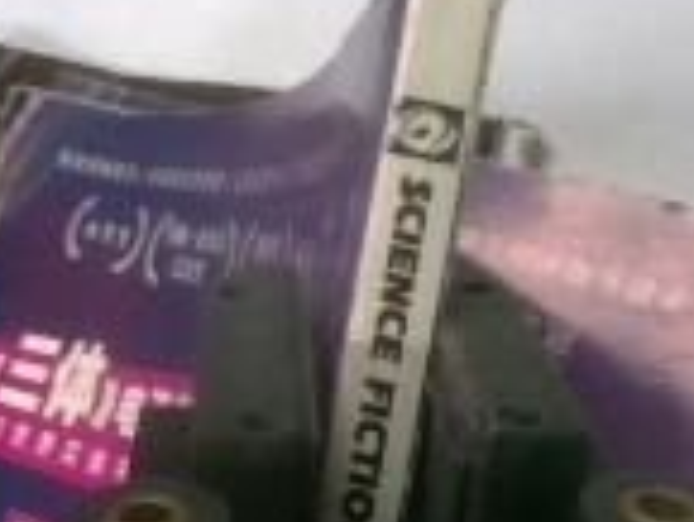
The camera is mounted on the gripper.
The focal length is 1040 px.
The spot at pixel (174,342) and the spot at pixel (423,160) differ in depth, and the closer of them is the spot at pixel (423,160).
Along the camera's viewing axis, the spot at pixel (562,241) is 186 millimeters out.
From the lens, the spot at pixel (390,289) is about 90 millimeters away.
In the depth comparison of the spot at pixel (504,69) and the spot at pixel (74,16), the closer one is the spot at pixel (504,69).
